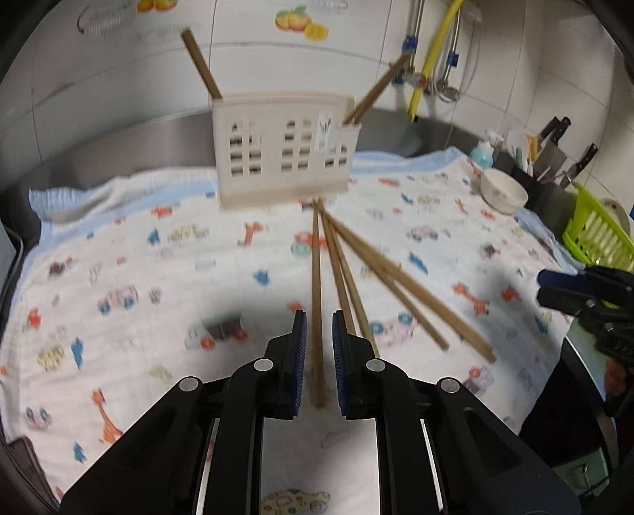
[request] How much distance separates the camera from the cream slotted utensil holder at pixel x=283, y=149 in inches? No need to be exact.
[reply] 11
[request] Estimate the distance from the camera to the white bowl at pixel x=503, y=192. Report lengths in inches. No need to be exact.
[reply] 15
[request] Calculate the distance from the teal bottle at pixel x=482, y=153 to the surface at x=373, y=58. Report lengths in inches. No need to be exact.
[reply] 14
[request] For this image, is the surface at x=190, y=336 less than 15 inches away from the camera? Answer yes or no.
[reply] Yes
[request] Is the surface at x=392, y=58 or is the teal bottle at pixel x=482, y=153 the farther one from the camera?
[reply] teal bottle at pixel x=482, y=153
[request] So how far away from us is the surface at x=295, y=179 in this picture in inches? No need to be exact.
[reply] 12
